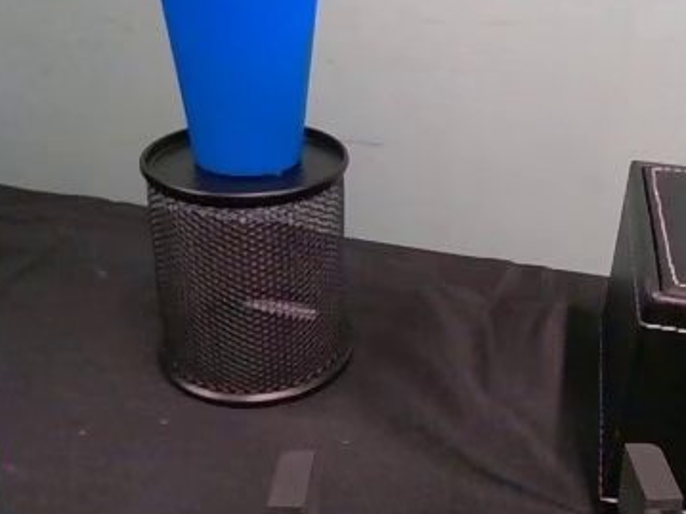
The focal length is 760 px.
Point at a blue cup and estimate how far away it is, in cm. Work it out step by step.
Pixel: (237, 4)
Edges: (174, 60), (310, 60)
Size in pixels = 310 - 174 = 136 px
Actual size: about 5.0 cm
Depth = focal length * actual size / size in pixels = 760 * 5.0 / 136 = 27.9 cm
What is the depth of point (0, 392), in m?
0.315
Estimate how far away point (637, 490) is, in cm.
15.2
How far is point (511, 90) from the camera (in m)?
0.706
